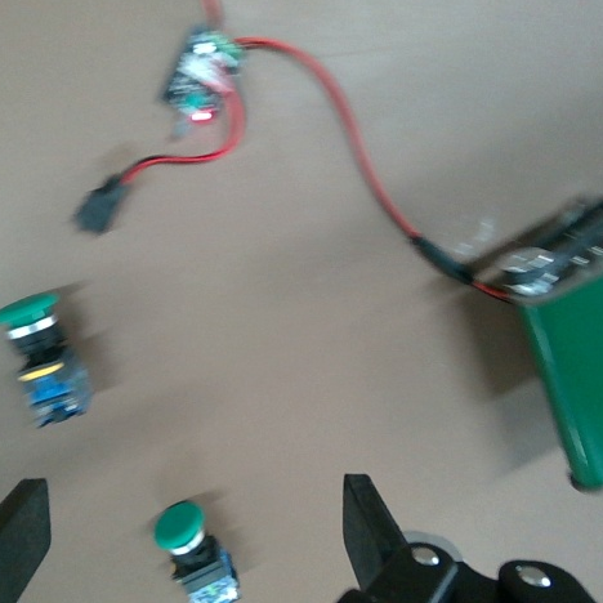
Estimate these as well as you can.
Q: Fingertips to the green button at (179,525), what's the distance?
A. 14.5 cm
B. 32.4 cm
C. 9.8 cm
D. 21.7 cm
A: D
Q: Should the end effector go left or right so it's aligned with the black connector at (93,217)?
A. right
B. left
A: B
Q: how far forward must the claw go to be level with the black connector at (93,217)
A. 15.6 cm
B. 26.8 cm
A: A
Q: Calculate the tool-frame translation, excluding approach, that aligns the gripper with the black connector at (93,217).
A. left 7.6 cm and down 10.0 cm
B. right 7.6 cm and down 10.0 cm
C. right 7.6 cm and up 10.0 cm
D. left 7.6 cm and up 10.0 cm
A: D
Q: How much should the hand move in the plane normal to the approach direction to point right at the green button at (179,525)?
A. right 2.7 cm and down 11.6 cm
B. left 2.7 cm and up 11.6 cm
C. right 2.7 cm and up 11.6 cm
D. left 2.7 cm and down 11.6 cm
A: D
